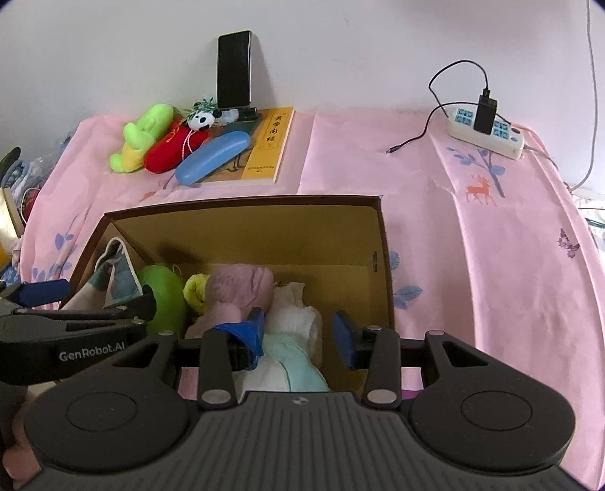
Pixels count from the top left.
Operator: ok so the pink floral tablecloth located at (491, 264) and the power strip located at (479, 138), which one is further away from the camera in this shot
Robot: The power strip
Operator: ok so the spot at (428, 299) and the green plush located at (164, 298), which one is further away from the camera in this shot
Robot: The spot at (428, 299)
Operator: ok so the spot at (245, 251) and the spot at (216, 74), which one is further away from the camera in this shot
Robot: The spot at (216, 74)
